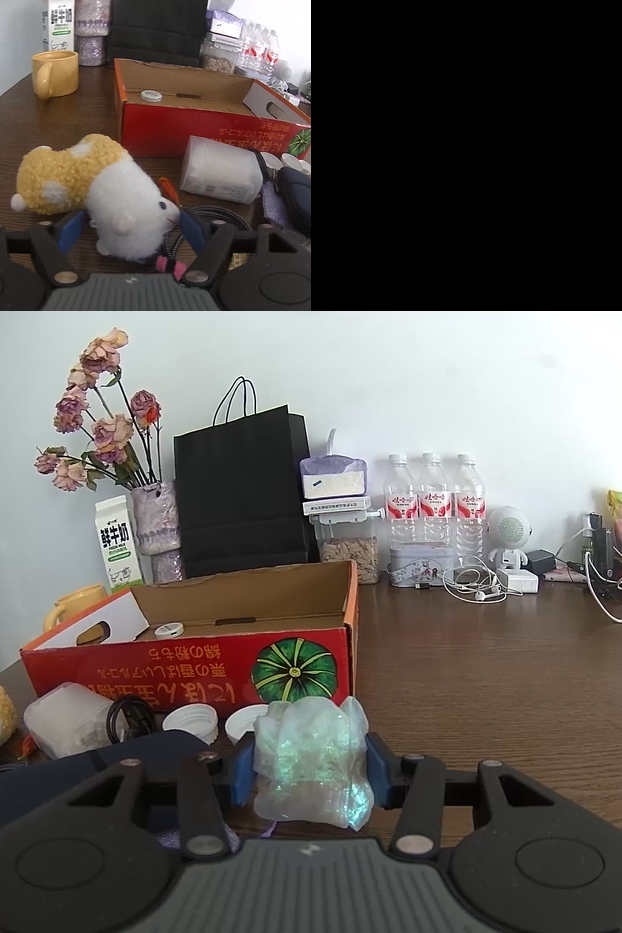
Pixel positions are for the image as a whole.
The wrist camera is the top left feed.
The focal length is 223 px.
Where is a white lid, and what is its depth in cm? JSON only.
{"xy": [151, 96], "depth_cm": 41.2}
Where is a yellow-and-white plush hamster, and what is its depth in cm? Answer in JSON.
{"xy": [89, 185], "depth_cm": 15.2}
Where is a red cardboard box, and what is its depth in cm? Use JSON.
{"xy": [208, 125], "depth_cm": 24.6}
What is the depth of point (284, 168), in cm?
23.8
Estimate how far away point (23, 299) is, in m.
0.045
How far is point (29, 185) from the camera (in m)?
0.153
